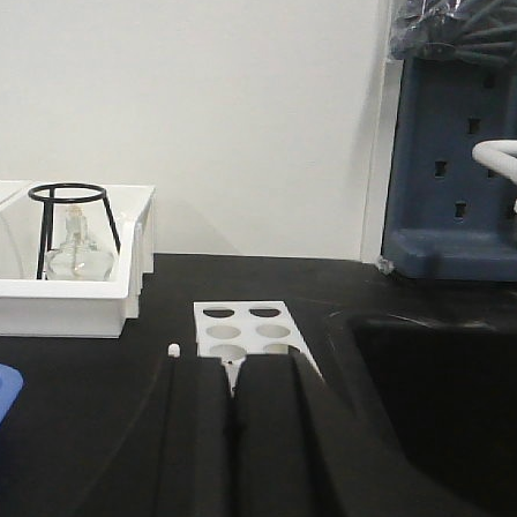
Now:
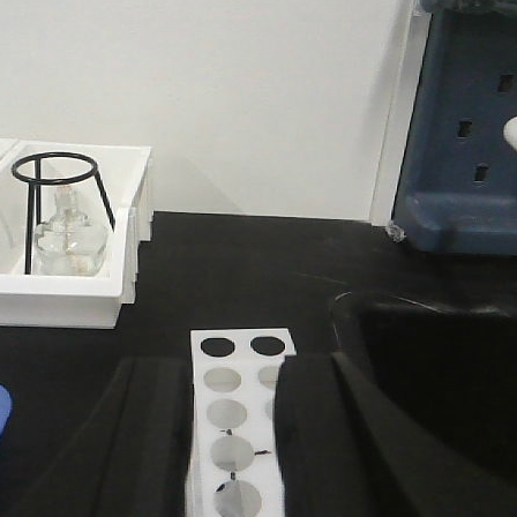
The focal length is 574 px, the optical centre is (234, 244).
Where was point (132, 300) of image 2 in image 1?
[135, 315]
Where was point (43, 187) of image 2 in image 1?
[56, 206]
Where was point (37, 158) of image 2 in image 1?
[51, 188]
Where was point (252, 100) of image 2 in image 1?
[246, 147]
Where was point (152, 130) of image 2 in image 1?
[156, 176]
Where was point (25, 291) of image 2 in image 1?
[38, 294]
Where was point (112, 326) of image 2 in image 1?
[117, 335]
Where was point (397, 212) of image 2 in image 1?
[385, 249]
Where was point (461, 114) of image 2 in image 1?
[436, 155]
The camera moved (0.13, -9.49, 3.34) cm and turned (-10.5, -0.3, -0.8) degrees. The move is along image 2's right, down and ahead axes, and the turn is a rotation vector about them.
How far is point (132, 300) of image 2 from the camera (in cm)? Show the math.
Same point in image 1: (135, 315)
Lens distortion: small
Corrected for the turn = (135, 315) rotated by (10.5, 0.3, 0.8) degrees = (138, 208)
Parallax in y = 208 - 300 = -92 px
Pixels from centre = 208 - 244 = -36 px
Depth = (focal length × move down - pixels from centre × move ahead) / parallax = (574 × (-9.49) - (-36) × 3.34) / (-92) = (-5447.26 - (-120.24)) / (-92) = -5327.02 / (-92) = 57.9 cm
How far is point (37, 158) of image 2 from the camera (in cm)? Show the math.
Same point in image 1: (51, 188)
Lens distortion: small
Corrected for the turn = (51, 188) rotated by (10.5, 0.3, 0.8) degrees = (49, 76)
Parallax in y = 76 - 158 = -82 px
Pixels from centre = 76 - 244 = -168 px
Depth = (focal length × move down - pixels from centre × move ahead) / parallax = (574 × (-9.49) - (-168) × 3.34) / (-82) = (-5447.26 - (-561.12)) / (-82) = -4886.14 / (-82) = 59.6 cm
